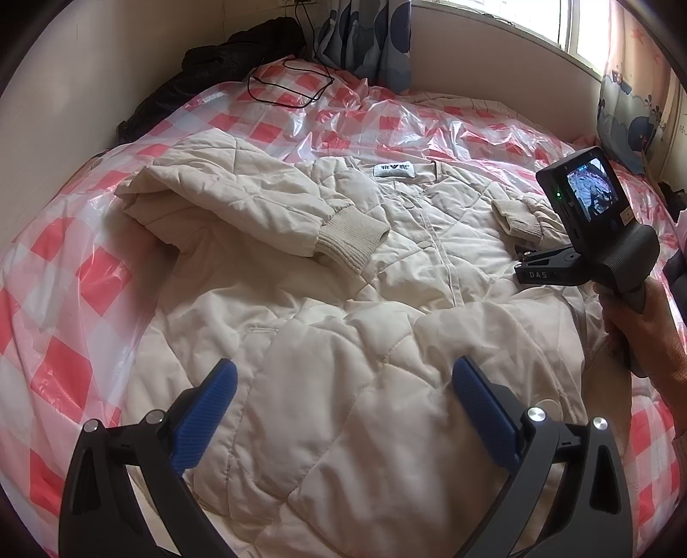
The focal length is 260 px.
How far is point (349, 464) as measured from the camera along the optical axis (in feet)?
0.33

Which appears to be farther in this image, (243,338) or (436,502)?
(243,338)

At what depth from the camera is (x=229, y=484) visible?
112 mm

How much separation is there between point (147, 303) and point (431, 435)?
27.2 centimetres

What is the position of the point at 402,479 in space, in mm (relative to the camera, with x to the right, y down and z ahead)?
(23, 78, 85)

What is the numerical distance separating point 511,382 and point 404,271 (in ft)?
0.55

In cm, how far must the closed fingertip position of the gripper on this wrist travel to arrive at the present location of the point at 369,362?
1.5

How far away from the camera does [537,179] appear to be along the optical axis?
17.8 cm

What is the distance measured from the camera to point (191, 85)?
15.97 inches

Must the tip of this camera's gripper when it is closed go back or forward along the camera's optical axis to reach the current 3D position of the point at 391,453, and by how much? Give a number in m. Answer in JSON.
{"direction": "back", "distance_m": 0.036}

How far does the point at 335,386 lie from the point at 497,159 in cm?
64.0

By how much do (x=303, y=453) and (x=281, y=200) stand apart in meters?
0.22

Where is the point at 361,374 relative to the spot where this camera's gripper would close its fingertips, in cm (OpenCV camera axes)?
(0.9, 1.0, 0.2)

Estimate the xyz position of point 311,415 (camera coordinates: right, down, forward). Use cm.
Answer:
(-1.8, 6.6, 12.6)

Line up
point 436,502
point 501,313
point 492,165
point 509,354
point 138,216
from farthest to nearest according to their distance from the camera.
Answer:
point 492,165
point 138,216
point 501,313
point 509,354
point 436,502

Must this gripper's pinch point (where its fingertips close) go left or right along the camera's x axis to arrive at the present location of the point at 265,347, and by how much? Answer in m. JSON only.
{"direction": "left", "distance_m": 0.053}

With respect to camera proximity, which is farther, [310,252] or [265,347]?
[310,252]

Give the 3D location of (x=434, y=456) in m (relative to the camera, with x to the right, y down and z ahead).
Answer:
(0.037, 0.069, 0.089)

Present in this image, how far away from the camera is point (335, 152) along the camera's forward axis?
1.564 ft

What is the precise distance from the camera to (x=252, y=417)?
132mm

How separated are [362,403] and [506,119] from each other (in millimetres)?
925

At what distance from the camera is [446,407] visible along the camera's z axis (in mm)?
99

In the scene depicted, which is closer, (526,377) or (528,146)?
(526,377)

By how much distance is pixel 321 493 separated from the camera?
0.10 m

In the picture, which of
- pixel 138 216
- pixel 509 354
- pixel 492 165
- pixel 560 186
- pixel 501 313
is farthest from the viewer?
pixel 492 165

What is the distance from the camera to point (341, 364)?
0.14 meters

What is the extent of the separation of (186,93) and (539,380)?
746mm
